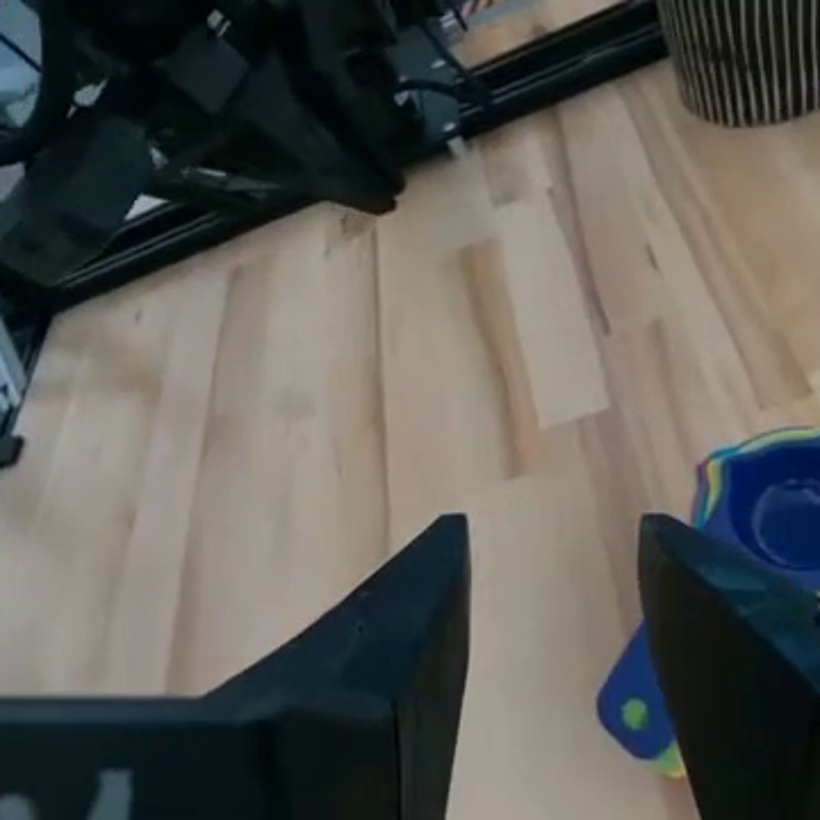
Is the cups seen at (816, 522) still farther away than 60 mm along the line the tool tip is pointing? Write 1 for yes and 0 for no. 1
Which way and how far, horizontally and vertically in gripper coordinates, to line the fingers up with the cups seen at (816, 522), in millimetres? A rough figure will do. The gripper should go 105 mm right and 74 mm down.
